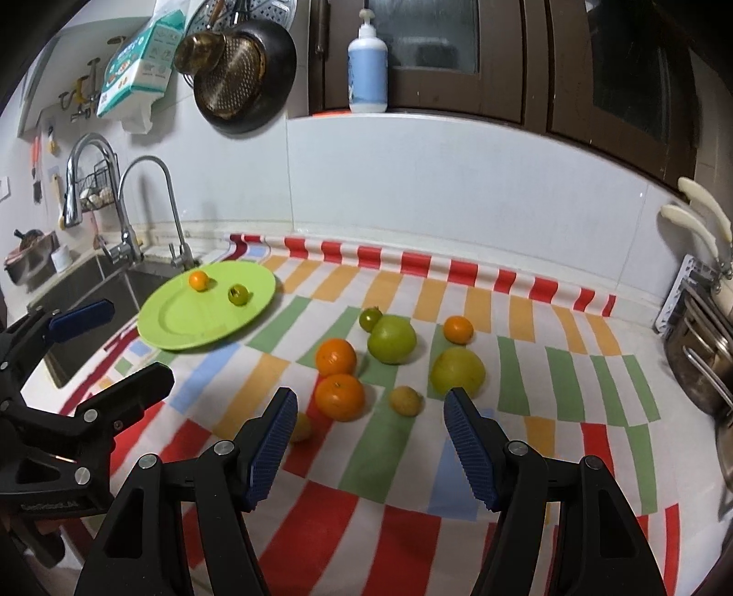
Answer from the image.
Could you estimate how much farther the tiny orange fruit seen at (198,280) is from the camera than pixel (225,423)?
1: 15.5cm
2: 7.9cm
1: 15.5cm
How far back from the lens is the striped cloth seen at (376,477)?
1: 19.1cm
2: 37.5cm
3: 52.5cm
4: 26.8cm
1: 19.1cm
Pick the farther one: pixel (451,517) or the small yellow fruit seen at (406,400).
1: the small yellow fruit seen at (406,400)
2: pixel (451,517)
1: the small yellow fruit seen at (406,400)
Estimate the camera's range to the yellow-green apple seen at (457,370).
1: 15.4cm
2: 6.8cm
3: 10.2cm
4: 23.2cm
4: 23.2cm
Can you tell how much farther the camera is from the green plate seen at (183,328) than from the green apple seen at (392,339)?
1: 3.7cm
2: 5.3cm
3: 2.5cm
2: 5.3cm
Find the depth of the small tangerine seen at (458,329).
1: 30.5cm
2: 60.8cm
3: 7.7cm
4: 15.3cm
1: 30.5cm
